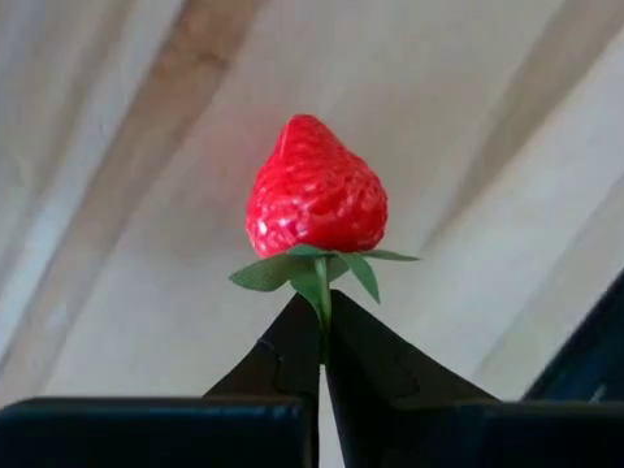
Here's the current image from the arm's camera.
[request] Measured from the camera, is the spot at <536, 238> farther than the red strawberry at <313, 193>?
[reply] yes
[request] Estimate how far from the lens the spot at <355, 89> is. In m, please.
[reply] about 0.111 meters
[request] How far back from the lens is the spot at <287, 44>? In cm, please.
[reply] about 9.9 centimeters
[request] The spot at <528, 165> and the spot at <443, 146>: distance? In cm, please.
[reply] about 4.1 centimeters
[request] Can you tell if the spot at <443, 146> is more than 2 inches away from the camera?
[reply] yes
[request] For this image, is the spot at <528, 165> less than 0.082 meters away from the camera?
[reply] no
